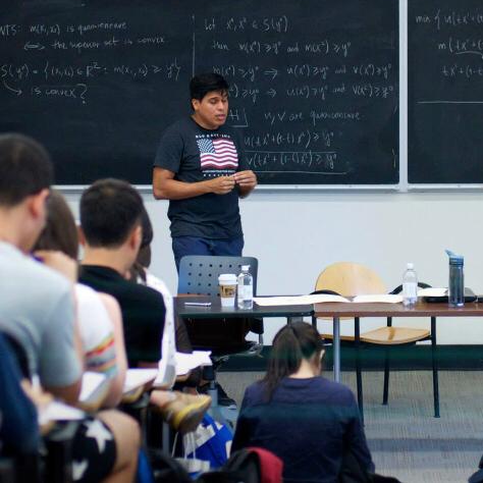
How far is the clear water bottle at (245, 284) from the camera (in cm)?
926.4
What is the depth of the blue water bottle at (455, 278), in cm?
957.5
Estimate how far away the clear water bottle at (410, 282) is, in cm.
958.2
